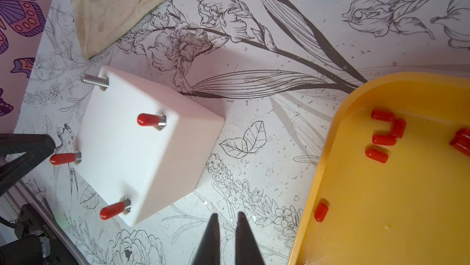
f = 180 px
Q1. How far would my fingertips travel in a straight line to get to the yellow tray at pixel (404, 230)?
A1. about 199 mm

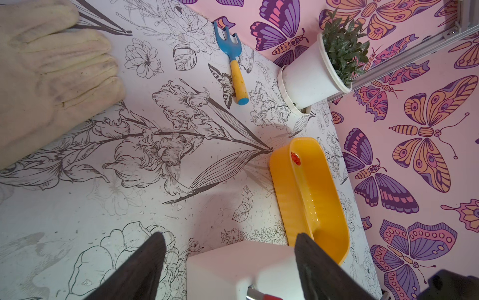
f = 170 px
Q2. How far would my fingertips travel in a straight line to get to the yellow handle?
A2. about 326 mm

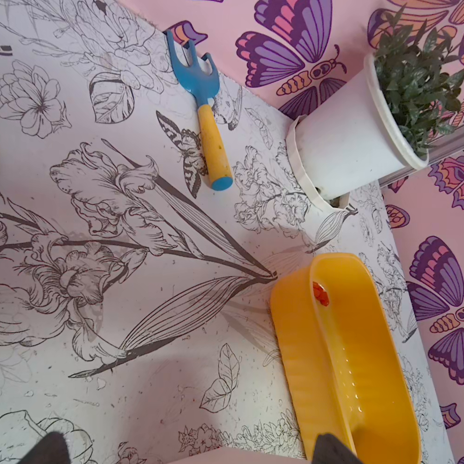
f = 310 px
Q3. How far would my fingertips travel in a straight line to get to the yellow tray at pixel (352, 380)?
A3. about 415 mm

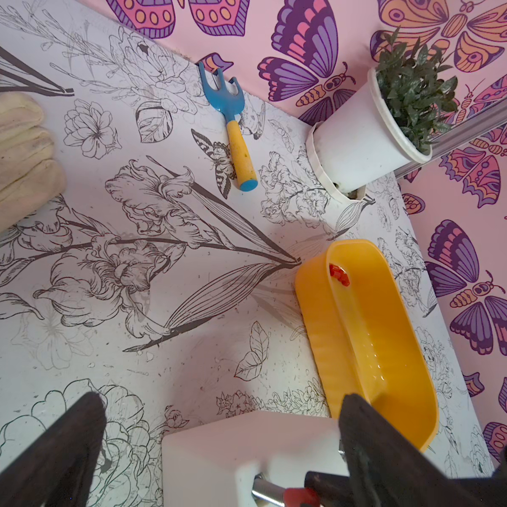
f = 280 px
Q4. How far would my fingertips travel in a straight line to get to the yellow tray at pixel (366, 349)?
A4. about 418 mm

